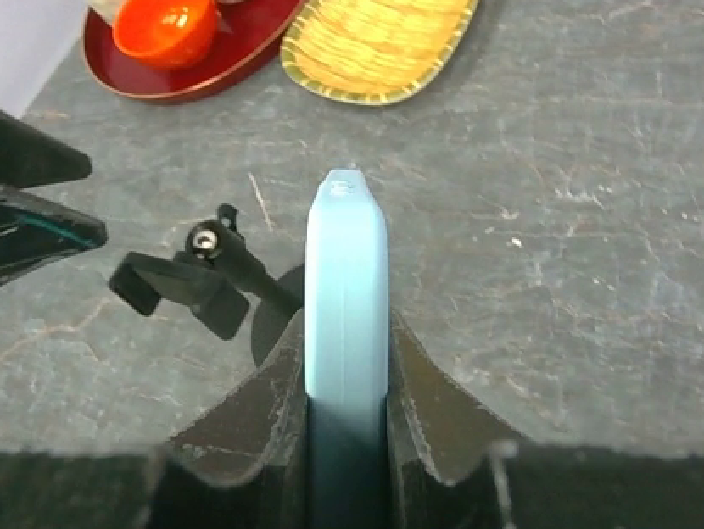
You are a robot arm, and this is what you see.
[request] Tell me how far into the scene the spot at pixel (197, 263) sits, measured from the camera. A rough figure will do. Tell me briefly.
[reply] Maybe 0.36 m.
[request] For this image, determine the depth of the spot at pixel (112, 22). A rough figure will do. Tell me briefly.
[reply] Maybe 0.72 m.
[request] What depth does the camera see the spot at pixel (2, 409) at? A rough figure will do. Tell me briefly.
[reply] Somewhere near 0.60 m.
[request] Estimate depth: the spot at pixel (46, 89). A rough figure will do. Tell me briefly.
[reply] Roughly 0.78 m.
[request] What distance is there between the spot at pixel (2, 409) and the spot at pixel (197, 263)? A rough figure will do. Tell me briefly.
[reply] approx 0.35 m
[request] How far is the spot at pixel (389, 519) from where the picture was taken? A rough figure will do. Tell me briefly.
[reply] It's 0.10 m away.
